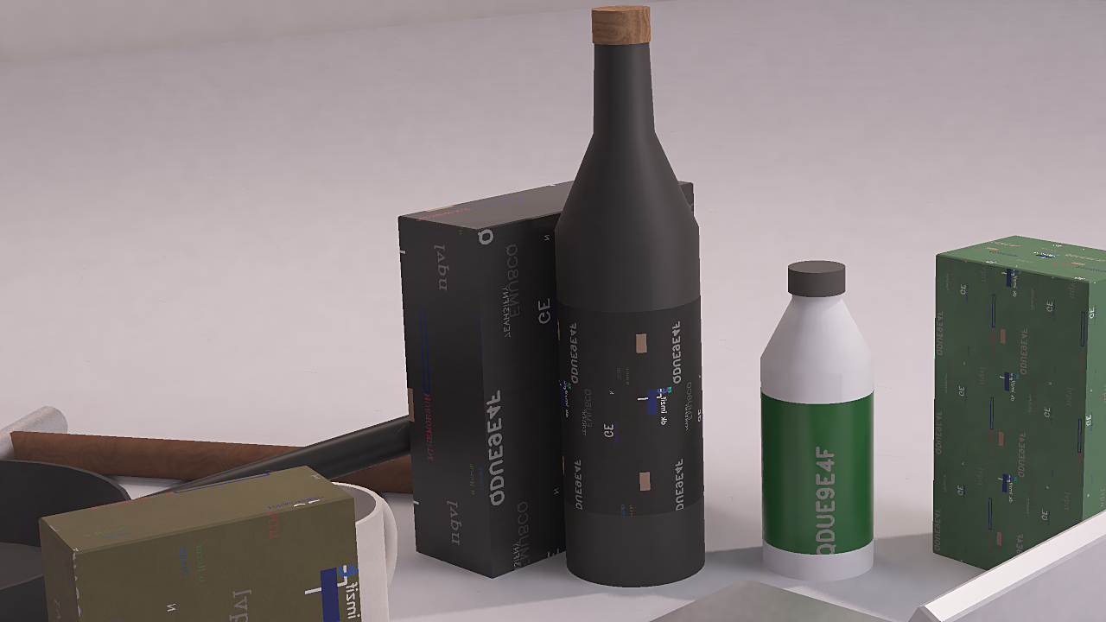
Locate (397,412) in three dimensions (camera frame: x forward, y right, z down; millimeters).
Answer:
(1381, -108, 71)

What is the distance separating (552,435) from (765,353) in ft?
0.415

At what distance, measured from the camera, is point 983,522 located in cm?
104.9

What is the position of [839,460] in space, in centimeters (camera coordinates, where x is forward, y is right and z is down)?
(103.2, 14.9, 7.8)

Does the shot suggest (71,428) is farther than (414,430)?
Yes

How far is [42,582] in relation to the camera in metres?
0.974

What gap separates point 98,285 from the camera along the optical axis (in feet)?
5.950

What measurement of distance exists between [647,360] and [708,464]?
9.51 inches

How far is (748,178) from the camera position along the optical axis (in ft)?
7.342

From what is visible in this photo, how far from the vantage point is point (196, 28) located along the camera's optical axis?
392.6 cm

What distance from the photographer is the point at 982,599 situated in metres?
0.522

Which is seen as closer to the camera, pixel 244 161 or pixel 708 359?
pixel 708 359

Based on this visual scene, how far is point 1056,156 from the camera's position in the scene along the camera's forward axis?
230.5 centimetres

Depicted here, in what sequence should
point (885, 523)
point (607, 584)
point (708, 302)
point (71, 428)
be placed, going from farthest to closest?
point (708, 302) > point (71, 428) > point (885, 523) > point (607, 584)

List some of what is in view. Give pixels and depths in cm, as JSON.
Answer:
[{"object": "box", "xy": [1017, 396], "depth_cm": 101.6}]

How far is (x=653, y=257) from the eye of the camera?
1.008m

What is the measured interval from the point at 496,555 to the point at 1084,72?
2.203 m

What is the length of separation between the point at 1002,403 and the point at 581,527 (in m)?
0.230
